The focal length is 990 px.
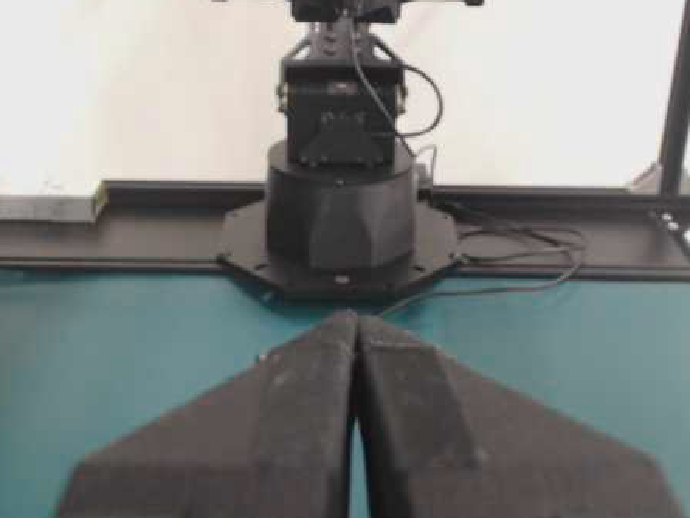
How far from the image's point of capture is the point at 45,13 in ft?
3.288

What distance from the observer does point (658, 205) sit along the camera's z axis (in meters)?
0.855

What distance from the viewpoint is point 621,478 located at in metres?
0.093

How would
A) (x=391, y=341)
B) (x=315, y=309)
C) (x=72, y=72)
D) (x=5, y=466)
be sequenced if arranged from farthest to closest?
(x=72, y=72), (x=315, y=309), (x=5, y=466), (x=391, y=341)

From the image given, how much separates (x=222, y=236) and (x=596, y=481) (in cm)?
68.0

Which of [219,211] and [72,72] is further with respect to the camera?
[72,72]

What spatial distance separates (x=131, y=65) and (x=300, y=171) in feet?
1.319

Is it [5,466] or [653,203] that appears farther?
[653,203]

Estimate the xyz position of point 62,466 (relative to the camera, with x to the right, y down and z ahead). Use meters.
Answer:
(-0.162, 0.119, 0.560)

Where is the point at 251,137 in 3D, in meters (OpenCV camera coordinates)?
(-0.100, -0.131, 1.059)

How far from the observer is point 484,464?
9.5cm

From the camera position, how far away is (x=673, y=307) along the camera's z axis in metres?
0.714

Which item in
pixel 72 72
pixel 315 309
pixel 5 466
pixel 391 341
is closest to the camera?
pixel 391 341

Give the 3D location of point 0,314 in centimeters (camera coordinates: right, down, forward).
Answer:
(-24.4, 3.9, 69.3)

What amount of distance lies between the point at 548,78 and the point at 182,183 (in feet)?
1.354

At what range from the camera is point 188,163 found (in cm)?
107.8

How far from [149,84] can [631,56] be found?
49.8 cm

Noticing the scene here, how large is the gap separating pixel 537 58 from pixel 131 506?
0.981 metres

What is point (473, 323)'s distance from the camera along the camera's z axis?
693 mm

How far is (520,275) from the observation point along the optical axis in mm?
747

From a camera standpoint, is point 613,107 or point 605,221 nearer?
point 605,221

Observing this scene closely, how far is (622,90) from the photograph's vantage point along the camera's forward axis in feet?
3.384

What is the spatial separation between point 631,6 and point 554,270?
37.2cm
